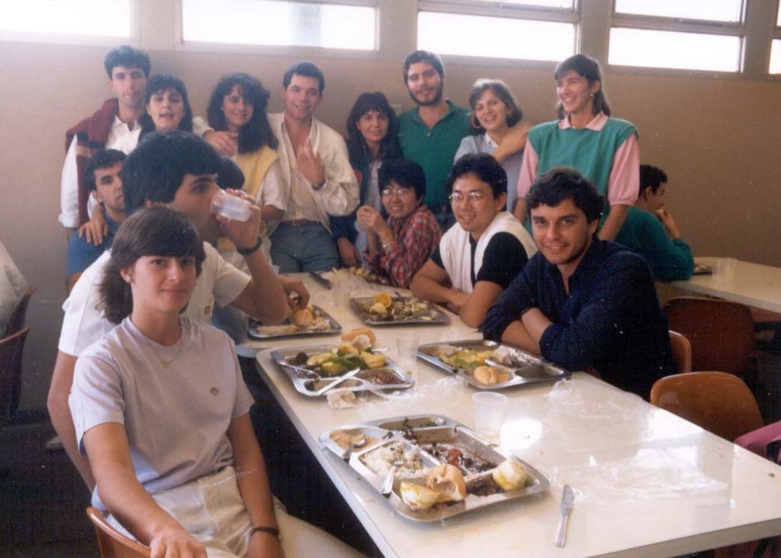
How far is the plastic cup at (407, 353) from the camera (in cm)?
197.4
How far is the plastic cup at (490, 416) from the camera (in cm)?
148.2
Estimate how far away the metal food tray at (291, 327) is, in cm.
225.4
